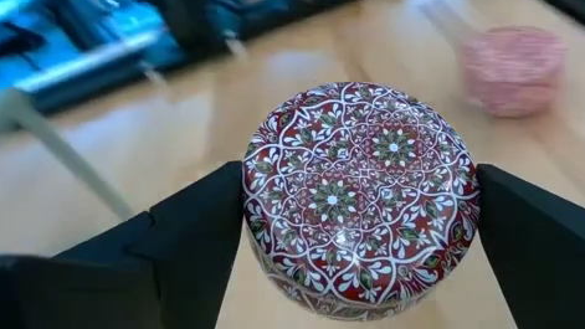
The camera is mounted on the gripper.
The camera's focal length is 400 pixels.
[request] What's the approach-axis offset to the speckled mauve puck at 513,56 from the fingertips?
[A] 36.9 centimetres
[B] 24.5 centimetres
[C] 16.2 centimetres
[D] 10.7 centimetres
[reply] [C]
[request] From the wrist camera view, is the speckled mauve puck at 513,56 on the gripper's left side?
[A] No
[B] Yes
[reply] [A]
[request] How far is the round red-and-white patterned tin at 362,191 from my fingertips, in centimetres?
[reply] 1.4 centimetres
